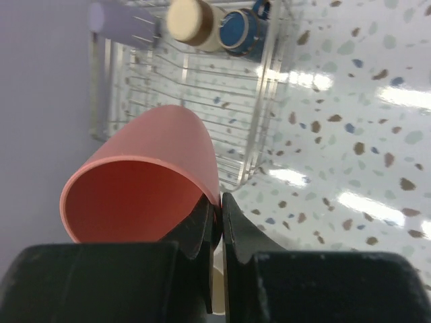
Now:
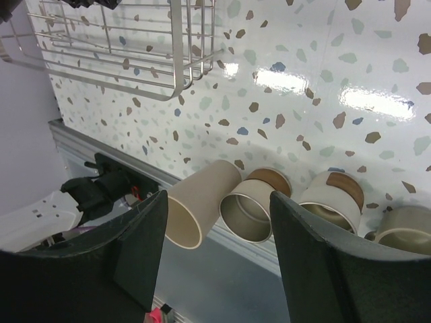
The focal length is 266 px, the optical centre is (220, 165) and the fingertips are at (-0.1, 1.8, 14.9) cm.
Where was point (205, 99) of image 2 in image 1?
[245, 192]
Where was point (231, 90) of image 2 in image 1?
[267, 189]
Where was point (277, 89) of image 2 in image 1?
[301, 195]
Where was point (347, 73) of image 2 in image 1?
[353, 193]
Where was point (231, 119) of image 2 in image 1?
[262, 210]
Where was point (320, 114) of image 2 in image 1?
[333, 217]
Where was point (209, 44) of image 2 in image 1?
[259, 157]
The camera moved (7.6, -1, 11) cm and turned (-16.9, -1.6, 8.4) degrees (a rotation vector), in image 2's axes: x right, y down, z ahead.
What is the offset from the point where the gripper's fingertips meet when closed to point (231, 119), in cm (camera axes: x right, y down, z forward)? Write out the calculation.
Match in image 1: (262, 210)
Lens distortion: small
With the camera's turn undone = (262, 210) rotated by (16.9, 1.6, -8.4) degrees = (270, 124)
Parallax in x = 270 - 231 = 39 px
Pixels from centre = 270 - 220 = 50 px
Depth = (focal length × move right - pixels from centre × move ahead) / parallax = (266 × 7.6 - 50 × 11) / 39 = (2021.6 - 550) / 39 = 1471.6 / 39 = 37.7 cm
Right of the camera = (x - centre x) × depth / focal length = (231 - 220) × 37.7 / 266 = 1.6 cm
Down from the camera = (y - centre y) × depth / focal length = (119 - 165) × 37.7 / 266 = -6.5 cm
Offset = (right, down, depth) - fingertips = (1.6, -6.5, 37.7) - (-0.1, 1.8, 14.9) = (1.7, -8.3, 22.8) cm
Between the fingers? no
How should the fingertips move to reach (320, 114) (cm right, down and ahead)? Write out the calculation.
Match in image 1: (333, 217)
Lens distortion: small
With the camera's turn undone = (333, 217) rotated by (16.9, 1.6, -8.4) degrees = (342, 120)
Parallax in x = 342 - 320 = 22 px
Pixels from centre = 342 - 220 = 122 px
Depth = (focal length × move right - pixels from centre × move ahead) / parallax = (266 × 7.6 - 122 × 11) / 22 = (2021.6 - 1342) / 22 = 679.6 / 22 = 30.9 cm
Right of the camera = (x - centre x) × depth / focal length = (320 - 220) × 30.9 / 266 = 11.6 cm
Down from the camera = (y - centre y) × depth / focal length = (114 - 165) × 30.9 / 266 = -5.9 cm
Offset = (right, down, depth) - fingertips = (11.6, -5.9, 30.9) - (-0.1, 1.8, 14.9) = (11.7, -7.7, 16.0) cm
Between the fingers? no
